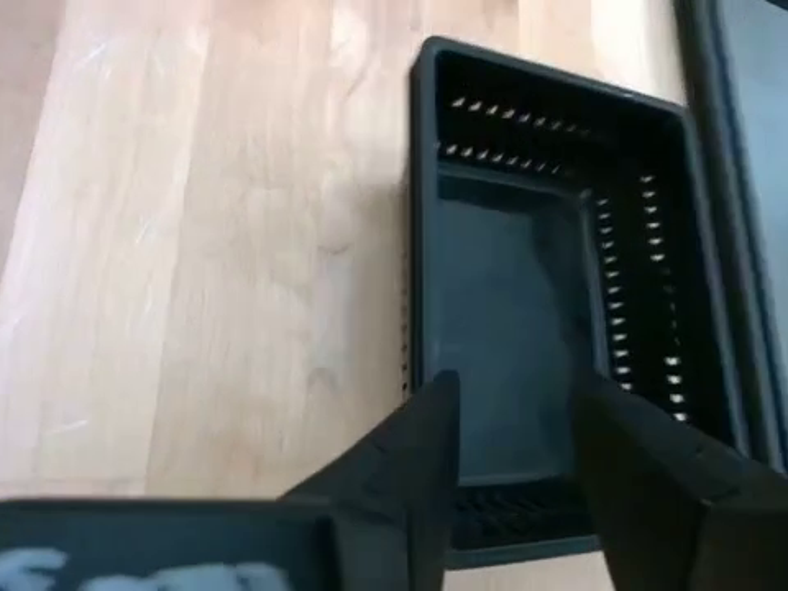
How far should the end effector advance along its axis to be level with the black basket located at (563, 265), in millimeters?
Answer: approximately 133 mm
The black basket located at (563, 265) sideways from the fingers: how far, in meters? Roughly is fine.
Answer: right 0.03 m
